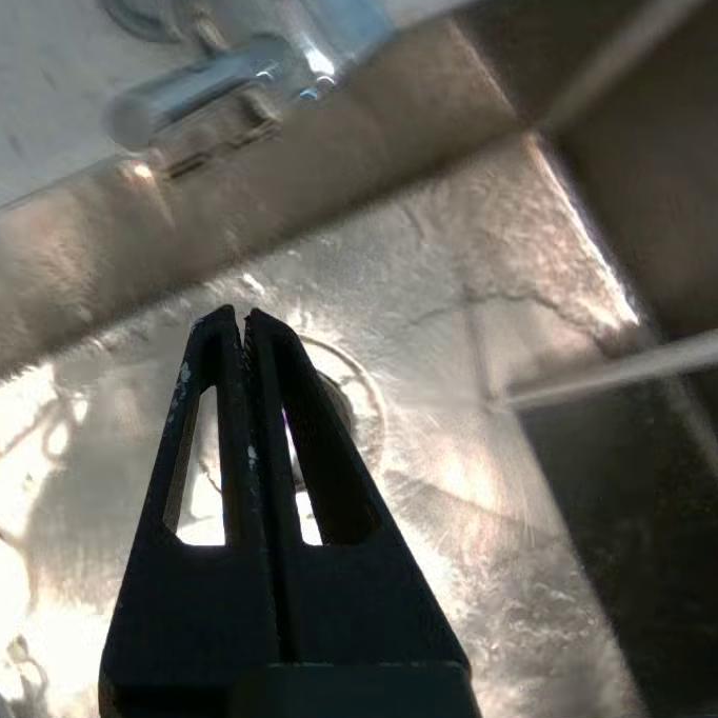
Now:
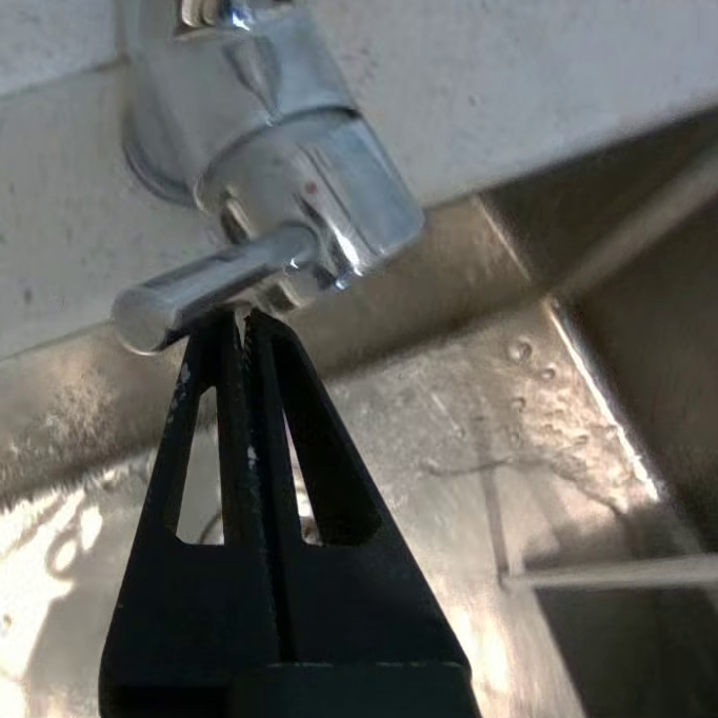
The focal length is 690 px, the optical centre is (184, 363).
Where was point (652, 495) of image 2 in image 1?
[629, 317]
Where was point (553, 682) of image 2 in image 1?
[534, 495]
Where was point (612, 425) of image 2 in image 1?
[592, 255]
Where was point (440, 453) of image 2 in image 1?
[426, 293]
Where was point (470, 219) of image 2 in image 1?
[446, 44]
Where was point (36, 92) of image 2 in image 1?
out of view
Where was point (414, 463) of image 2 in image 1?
[401, 306]
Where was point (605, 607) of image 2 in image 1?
[582, 425]
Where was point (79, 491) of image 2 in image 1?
[83, 354]
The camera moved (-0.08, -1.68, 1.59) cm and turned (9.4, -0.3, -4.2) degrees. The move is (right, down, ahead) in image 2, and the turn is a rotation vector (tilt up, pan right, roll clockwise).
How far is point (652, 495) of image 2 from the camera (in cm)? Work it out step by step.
Same point in image 1: (629, 317)
Lens distortion: small
Corrected for the turn = (629, 317) rotated by (-9.4, 0.3, 4.2) degrees = (635, 464)
Parallax in y = 464 - 495 = -31 px
Pixels from centre = 464 - 363 = 101 px
Depth = (focal length * move down - pixels from centre * move ahead) / parallax = (690 * (-1.68) - 101 * 1.59) / (-31) = (-1159.2 - 160.59) / (-31) = -1319.79 / (-31) = 42.6 cm
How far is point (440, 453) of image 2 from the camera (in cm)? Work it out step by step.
Same point in image 1: (426, 293)
Lens distortion: small
Corrected for the turn = (426, 293) rotated by (-9.4, 0.3, 4.2) degrees = (430, 424)
Parallax in y = 424 - 453 = -29 px
Pixels from centre = 424 - 363 = 61 px
Depth = (focal length * move down - pixels from centre * move ahead) / parallax = (690 * (-1.68) - 61 * 1.59) / (-29) = (-1159.2 - 96.99) / (-29) = -1256.19 / (-29) = 43.3 cm
